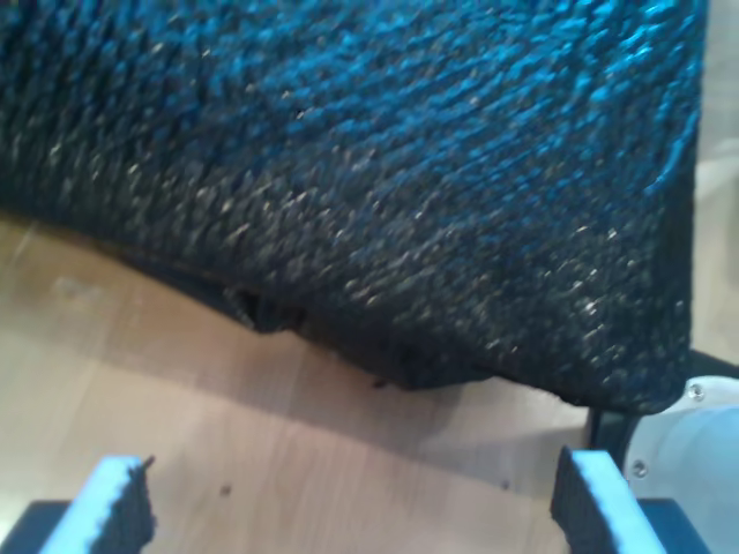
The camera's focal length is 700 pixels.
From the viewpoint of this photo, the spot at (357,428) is 32.8 centimeters away.
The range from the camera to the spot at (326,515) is 31.5 centimeters.
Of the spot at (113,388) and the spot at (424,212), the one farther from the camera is the spot at (113,388).
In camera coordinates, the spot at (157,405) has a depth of 30.6 centimeters.
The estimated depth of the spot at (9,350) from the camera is 29.5 centimeters.
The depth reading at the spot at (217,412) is 31.2 centimeters.
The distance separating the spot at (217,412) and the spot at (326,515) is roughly 6.7 centimeters.
